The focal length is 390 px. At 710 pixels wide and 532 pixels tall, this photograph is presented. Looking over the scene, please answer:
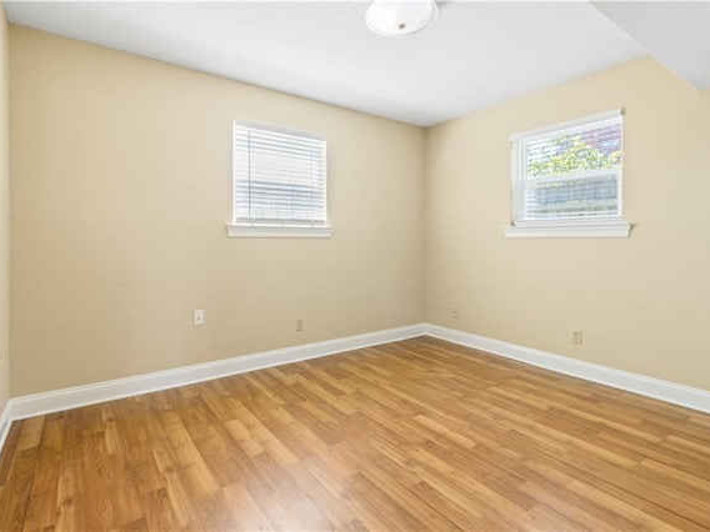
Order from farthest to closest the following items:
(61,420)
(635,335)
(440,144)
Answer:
1. (440,144)
2. (635,335)
3. (61,420)

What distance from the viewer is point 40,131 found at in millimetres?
2384

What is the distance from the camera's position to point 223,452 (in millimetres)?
2006

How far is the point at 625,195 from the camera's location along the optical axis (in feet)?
9.61

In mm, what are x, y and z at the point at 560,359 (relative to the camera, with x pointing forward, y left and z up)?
(3315, -1734, -787)

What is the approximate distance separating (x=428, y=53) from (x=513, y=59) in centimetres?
64

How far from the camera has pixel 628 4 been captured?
1.67m

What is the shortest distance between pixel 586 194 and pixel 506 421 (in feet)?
6.43

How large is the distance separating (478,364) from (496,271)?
3.03 feet

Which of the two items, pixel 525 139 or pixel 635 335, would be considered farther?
pixel 525 139

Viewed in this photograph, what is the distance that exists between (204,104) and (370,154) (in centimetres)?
170

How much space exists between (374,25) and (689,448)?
9.65 ft

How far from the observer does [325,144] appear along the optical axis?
12.1 feet

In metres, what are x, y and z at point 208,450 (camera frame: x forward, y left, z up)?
(2.02, 0.78, -0.97)

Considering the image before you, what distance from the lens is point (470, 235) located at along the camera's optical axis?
159 inches

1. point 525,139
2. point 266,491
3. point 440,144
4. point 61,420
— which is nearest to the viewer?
point 266,491

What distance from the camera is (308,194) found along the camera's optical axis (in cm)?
360

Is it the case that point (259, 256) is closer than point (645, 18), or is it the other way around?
point (645, 18)

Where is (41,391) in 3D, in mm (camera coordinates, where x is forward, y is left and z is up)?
(2417, 1992, -799)

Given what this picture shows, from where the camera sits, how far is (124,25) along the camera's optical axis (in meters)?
2.35

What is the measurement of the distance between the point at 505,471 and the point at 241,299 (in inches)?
88.8

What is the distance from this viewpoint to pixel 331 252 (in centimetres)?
376
